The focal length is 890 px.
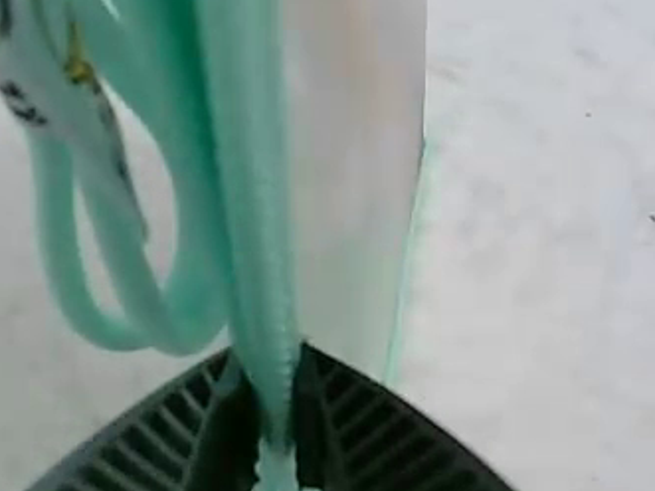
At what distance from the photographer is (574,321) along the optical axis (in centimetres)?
21.3

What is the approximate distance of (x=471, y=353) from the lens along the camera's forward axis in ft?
0.69

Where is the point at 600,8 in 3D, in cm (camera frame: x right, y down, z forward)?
(8.4, -7.3, 27.2)

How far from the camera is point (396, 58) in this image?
0.24m

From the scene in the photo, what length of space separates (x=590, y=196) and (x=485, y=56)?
0.193 feet

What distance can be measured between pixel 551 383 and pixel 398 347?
3.6 cm

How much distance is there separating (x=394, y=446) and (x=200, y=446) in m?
0.02

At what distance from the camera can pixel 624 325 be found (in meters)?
0.21

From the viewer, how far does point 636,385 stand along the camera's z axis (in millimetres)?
201

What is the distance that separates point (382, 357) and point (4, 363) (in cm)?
9.1

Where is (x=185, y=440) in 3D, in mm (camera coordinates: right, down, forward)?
(-17, 23, 107)

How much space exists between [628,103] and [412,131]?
0.202 ft

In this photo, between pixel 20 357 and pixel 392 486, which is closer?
pixel 392 486

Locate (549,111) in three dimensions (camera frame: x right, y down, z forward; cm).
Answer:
(6.3, -3.8, 25.2)

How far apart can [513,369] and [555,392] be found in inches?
0.42

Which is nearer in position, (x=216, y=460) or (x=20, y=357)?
(x=216, y=460)

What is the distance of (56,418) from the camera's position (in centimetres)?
20.8

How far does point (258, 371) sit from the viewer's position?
0.13m

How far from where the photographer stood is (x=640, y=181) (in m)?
0.24

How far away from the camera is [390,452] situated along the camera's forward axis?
0.10 metres
